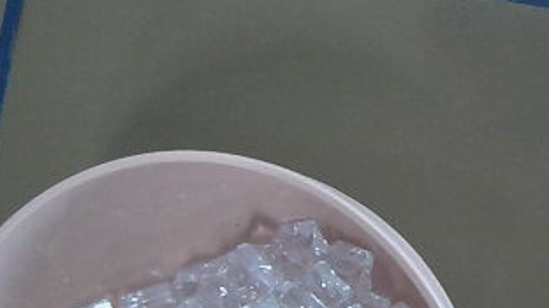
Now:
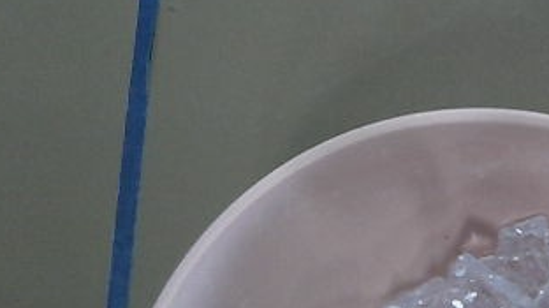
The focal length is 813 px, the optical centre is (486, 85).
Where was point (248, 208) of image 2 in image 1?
[49, 201]
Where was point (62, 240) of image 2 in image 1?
out of view
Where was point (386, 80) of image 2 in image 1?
[214, 81]
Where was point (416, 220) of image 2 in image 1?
[208, 211]
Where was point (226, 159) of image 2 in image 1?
[72, 126]
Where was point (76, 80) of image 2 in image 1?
out of view
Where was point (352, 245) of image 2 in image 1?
[152, 225]
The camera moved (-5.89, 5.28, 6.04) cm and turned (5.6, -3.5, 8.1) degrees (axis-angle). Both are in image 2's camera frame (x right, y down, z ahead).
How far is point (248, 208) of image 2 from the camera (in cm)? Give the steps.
In image 1: (49, 201)
Lens distortion: small
Without the rotation = (49, 201) rotated by (-5.6, 3.5, -8.1) degrees = (128, 336)
Shift in y = 336 − 208 = 128 px
Pixels from centre = 336 − 85 = 251 px
Depth = (focal length × move down − pixels from centre × move ahead) / shift = (813 × 5.28 − 251 × 6.04) / 128 = (4292.64 − 1516.04) / 128 = 2776.6 / 128 = 21.7 cm
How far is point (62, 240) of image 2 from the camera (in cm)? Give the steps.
In image 1: out of view, so can't triangulate
Depth by eye ≈ 34.0 cm
